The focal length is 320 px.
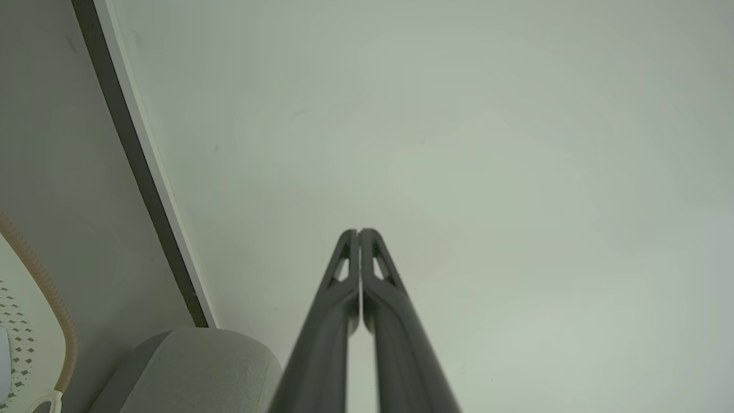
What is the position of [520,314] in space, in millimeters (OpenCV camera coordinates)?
(431, 304, 903)

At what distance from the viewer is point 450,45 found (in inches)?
21.96

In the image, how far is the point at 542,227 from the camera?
0.75 meters

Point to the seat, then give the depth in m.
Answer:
[195, 382], 0.550 m

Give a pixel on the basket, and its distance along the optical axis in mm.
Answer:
(14, 303), 337 mm

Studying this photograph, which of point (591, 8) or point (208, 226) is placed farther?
point (208, 226)

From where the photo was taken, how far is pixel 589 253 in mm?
787

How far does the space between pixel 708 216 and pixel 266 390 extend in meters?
1.03

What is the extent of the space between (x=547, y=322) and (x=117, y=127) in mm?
1180

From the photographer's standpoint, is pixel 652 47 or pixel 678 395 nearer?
pixel 652 47

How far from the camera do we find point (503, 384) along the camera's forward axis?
1.09m

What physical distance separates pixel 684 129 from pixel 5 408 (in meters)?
1.15

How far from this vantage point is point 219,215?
0.74m

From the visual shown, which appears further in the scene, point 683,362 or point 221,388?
point 683,362

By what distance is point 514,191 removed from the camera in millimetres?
705

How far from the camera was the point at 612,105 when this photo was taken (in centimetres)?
60.7

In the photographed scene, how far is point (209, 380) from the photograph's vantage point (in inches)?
21.87

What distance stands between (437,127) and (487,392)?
0.99 m

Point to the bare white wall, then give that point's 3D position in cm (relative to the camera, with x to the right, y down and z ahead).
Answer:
(488, 115), at (23.3, -17.4, 62.1)

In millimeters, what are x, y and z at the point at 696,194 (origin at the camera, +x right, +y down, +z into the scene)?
(718, -26, 693)
